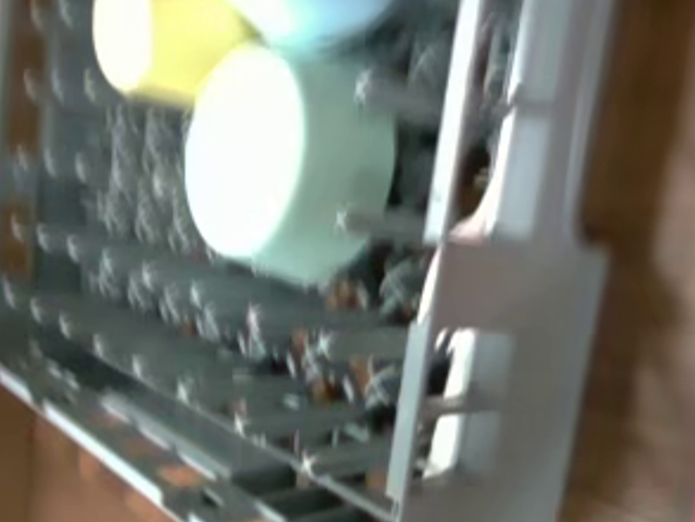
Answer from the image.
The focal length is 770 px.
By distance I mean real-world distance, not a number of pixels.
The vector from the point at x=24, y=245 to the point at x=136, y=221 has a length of 13.4 centimetres.
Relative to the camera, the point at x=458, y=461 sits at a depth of 29.5 centimetres.
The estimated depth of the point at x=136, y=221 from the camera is 53.5 centimetres.
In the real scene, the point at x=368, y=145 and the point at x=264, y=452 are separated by 21.7 centimetres, point to point.
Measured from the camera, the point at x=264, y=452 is 47.1 centimetres away.
